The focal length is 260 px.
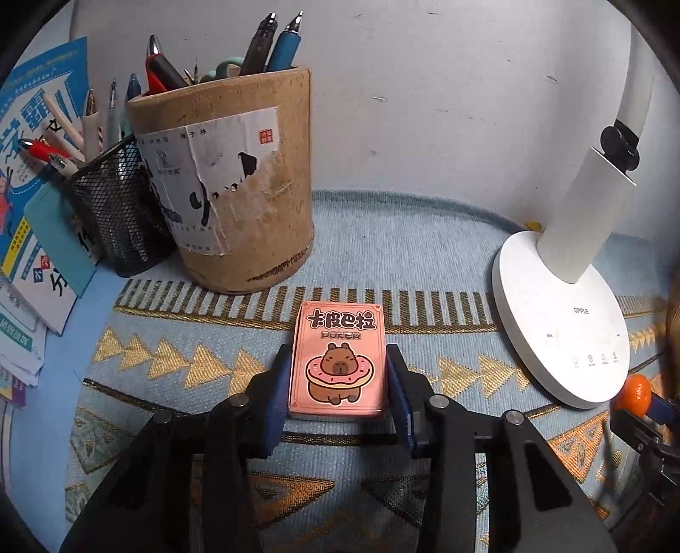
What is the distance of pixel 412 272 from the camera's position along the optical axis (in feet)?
0.548

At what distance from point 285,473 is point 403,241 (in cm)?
16.5

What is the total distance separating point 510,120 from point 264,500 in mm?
278

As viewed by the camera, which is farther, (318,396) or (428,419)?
(318,396)

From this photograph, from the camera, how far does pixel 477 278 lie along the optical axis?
16.5cm

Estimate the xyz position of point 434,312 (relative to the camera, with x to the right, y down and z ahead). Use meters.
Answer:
(0.058, 0.017, 0.147)

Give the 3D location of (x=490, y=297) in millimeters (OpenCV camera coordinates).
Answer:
(104, 9, 155)

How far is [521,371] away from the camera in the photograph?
0.120 metres

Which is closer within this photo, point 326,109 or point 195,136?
point 195,136

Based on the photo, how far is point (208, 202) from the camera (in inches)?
4.02

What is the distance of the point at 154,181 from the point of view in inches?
3.82

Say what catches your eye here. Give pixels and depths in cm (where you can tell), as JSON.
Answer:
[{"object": "cardboard pen holder", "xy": [225, 179], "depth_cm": 9.6}, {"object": "pink poker card box", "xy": [339, 362], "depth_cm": 10.6}, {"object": "black mesh pen cup", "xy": [115, 209]}]

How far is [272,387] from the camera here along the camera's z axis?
0.083m

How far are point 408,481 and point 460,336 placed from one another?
0.084 meters

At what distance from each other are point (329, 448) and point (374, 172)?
0.184m

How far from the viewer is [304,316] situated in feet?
0.400

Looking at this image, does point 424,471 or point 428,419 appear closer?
point 428,419

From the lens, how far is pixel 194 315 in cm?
14.2
